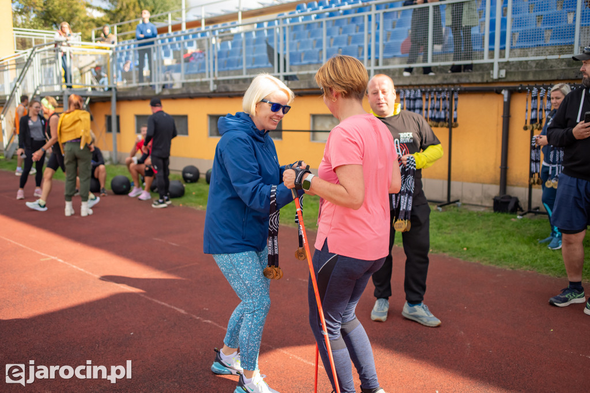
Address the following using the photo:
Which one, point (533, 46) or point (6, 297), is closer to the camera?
point (6, 297)

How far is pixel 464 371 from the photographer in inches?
140

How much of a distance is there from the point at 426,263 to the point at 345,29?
306 inches

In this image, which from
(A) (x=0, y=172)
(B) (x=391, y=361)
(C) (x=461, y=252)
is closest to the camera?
(B) (x=391, y=361)

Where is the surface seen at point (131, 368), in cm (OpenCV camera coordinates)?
(-120, 126, 362)

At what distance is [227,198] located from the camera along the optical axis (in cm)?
300

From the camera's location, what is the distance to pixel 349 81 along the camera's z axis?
8.50 ft

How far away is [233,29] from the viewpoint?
20266 mm

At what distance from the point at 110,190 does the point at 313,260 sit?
1047 cm

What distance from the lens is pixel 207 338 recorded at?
13.5ft

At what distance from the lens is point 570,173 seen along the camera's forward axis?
4.41 metres

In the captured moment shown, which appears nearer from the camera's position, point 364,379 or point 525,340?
point 364,379

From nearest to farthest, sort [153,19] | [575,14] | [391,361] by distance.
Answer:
[391,361] < [575,14] < [153,19]

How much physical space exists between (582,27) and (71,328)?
829 cm

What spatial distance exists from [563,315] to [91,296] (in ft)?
15.0

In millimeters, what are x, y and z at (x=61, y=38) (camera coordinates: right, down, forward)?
(-7579, -5134, 16078)

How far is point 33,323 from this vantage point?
14.4ft

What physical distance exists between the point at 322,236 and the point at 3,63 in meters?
22.2

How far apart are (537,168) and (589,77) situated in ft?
13.1

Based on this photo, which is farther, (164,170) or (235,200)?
(164,170)

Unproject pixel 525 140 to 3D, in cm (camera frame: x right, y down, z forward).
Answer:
(394, -96, 845)

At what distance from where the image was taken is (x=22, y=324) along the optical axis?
14.3ft

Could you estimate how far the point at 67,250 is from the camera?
6922 millimetres
